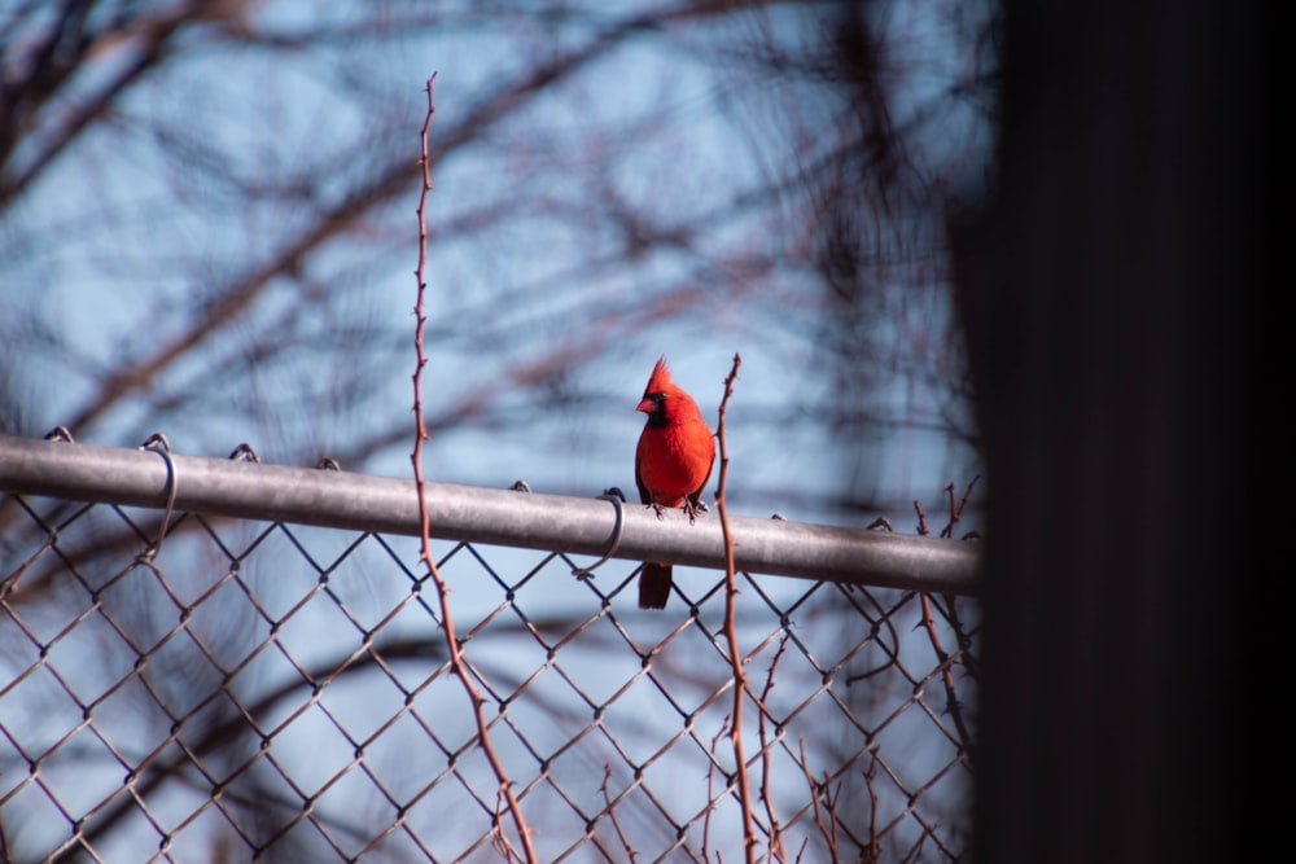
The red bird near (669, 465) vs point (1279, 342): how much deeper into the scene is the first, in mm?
946 mm
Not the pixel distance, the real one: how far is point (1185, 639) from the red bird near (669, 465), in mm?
957 mm
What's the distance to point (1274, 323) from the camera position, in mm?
624 mm
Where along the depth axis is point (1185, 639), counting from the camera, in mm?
625 mm
